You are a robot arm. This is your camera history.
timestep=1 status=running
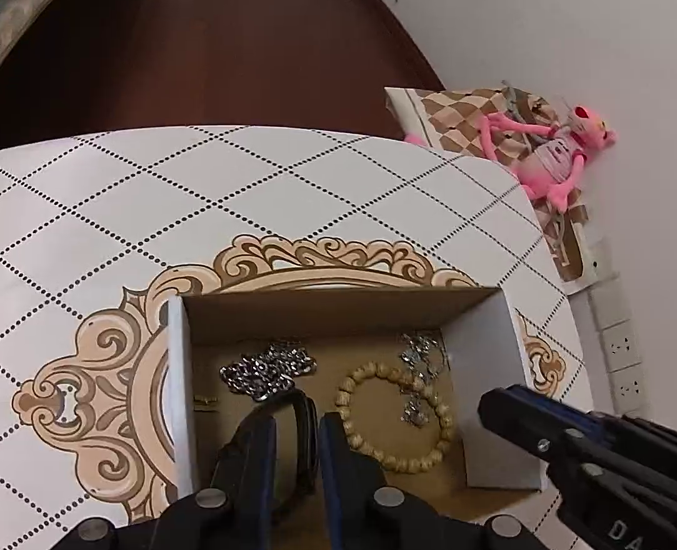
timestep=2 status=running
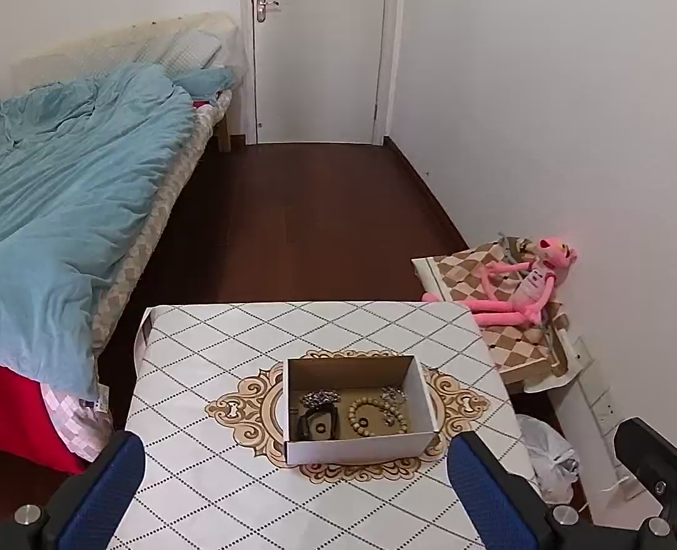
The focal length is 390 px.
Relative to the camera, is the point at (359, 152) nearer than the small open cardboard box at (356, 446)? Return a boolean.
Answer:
False
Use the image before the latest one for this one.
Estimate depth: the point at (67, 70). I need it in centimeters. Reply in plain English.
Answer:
Its depth is about 81.6 centimeters.
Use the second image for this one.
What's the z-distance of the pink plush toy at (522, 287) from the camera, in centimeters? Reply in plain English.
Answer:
It's about 97.6 centimeters away.
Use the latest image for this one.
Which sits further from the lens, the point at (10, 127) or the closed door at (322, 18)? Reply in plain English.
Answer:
The closed door at (322, 18) is the more distant one.
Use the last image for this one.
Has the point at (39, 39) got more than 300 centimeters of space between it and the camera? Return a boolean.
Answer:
False
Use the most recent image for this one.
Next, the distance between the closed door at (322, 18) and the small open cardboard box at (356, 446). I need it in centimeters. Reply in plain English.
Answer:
Looks like 234.9 centimeters.
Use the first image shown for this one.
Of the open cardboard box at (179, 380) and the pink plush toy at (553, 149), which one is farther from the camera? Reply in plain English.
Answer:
The pink plush toy is deeper.
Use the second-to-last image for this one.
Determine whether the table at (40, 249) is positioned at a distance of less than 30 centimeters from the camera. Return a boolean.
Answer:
True
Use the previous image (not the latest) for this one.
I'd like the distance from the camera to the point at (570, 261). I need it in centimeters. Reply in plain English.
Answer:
About 70.3 centimeters.
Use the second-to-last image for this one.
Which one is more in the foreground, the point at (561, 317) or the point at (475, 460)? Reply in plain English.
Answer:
Should be the point at (475, 460).
